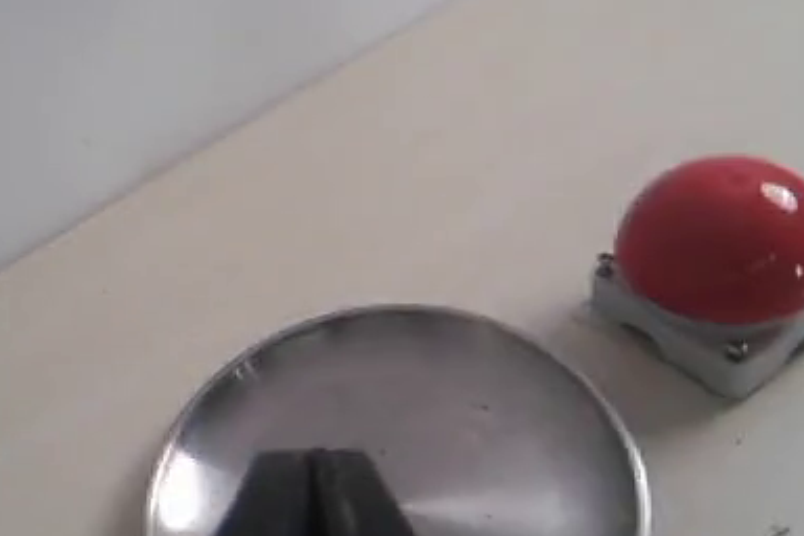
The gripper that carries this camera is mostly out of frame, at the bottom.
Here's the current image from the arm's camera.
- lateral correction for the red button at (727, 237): right
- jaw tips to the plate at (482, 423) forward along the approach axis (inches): 11.4
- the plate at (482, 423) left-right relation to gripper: right
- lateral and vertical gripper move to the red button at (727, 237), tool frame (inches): 6.6 right, 2.7 down
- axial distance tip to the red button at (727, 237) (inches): 11.5
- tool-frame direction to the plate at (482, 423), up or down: down
